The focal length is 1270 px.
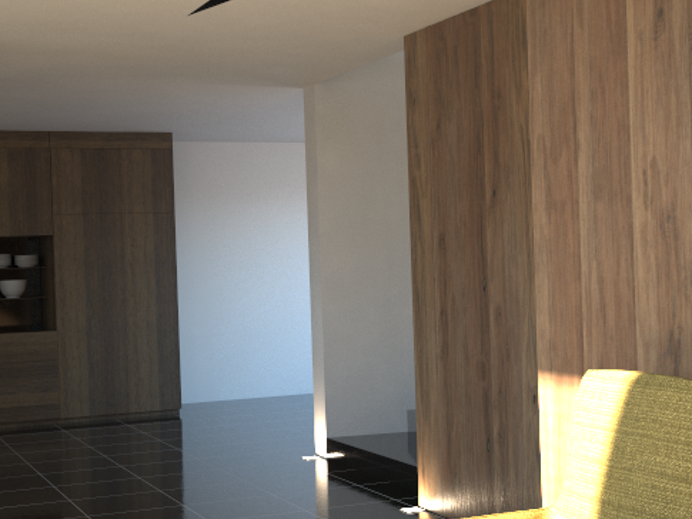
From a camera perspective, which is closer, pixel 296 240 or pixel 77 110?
pixel 77 110

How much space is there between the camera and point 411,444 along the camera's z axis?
863cm

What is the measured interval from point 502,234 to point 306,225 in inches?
294

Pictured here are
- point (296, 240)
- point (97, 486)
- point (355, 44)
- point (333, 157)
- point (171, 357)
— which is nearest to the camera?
point (355, 44)

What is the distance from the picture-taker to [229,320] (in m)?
13.2

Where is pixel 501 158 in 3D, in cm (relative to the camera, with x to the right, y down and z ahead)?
(77, -49, 621)

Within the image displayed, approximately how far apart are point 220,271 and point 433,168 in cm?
659

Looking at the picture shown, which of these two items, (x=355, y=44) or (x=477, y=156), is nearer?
(x=477, y=156)

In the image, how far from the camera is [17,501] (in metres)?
7.92

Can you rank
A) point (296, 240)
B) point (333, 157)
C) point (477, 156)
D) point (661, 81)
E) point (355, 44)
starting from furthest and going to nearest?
point (296, 240) > point (333, 157) > point (355, 44) > point (477, 156) > point (661, 81)

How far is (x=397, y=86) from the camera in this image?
924 centimetres

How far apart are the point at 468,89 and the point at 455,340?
4.35 feet

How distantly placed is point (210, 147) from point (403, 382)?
15.8 feet

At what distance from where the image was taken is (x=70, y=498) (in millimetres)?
7940

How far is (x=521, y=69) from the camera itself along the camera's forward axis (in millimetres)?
6004

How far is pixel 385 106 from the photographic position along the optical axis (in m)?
9.22

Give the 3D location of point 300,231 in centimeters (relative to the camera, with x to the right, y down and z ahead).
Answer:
(-49, -30, 1357)

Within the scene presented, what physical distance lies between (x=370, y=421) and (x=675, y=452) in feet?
19.7

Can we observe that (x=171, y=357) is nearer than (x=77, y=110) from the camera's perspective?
No

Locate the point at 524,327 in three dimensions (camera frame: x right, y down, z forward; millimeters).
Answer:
(858, 326, 6052)

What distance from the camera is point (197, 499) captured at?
7.73 metres

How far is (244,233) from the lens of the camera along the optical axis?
13.3 meters

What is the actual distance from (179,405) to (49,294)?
1610mm
